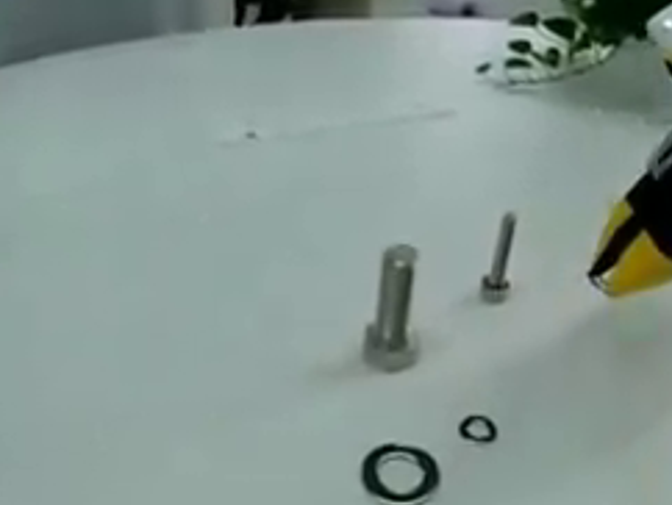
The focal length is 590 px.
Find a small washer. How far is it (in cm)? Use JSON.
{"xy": [381, 456], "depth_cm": 27.4}
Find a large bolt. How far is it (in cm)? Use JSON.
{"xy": [387, 351], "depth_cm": 32.1}
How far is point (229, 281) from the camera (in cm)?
37.0
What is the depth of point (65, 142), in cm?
52.9
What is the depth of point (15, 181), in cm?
45.0
